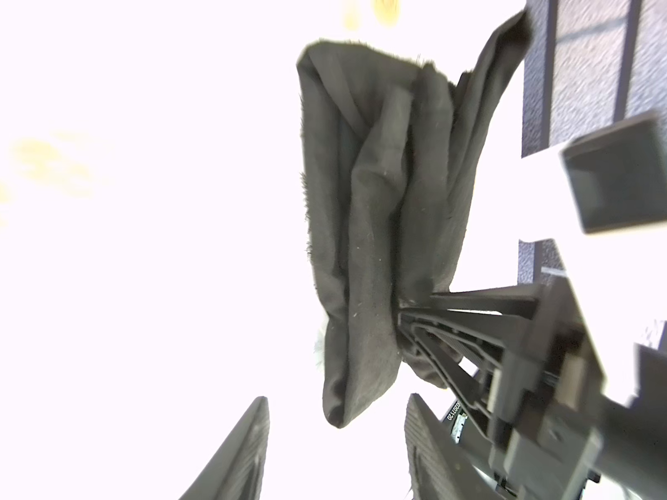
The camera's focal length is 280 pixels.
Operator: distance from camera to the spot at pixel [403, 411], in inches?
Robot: 12.3in
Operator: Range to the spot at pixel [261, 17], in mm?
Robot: 149mm
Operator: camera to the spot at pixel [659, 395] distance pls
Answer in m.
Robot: 0.112m
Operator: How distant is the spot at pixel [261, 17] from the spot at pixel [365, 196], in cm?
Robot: 10.6cm
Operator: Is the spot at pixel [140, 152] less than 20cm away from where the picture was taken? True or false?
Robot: True
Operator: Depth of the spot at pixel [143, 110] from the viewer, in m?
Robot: 0.123m
